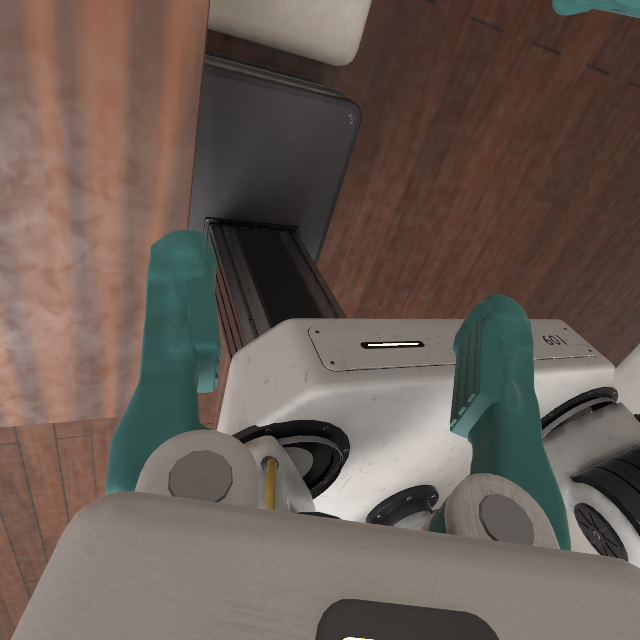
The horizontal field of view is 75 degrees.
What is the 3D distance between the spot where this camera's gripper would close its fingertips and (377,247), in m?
1.44

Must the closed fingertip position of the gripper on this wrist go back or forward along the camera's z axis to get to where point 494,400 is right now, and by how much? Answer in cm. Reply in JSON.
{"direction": "back", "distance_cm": 3.0}

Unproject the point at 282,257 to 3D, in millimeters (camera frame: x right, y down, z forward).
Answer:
(-84, -141, 937)

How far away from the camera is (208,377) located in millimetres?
91

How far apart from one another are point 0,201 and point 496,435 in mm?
454

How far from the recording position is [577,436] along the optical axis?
0.46 metres

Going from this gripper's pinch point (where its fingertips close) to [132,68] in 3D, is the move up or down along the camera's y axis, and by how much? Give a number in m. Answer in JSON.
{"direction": "up", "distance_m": 0.201}

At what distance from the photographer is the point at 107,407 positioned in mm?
579

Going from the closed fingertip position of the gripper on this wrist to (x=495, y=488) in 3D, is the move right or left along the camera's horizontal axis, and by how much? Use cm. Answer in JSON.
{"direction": "right", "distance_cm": 2.4}

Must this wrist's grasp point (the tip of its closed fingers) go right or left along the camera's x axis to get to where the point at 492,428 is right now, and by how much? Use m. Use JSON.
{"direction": "right", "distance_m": 0.030}

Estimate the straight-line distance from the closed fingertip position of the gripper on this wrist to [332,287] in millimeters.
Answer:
1455

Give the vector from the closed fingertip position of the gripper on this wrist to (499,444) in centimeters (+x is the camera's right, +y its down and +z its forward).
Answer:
(3.0, 3.3, -3.8)

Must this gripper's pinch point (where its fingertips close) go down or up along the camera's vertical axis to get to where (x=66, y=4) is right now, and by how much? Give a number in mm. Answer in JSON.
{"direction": "up", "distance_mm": 225}

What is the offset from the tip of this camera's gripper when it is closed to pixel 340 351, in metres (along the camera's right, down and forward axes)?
(0.009, 0.032, 0.196)

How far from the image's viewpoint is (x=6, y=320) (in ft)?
1.48

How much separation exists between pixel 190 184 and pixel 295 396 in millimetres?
259

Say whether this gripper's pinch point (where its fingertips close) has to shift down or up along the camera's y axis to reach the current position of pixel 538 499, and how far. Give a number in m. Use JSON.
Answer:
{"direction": "down", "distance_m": 0.041}

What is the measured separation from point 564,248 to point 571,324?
2.146 feet

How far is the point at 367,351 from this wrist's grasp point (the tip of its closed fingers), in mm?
210

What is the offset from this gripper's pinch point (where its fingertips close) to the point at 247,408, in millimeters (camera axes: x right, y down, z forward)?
(-60, 73, 181)
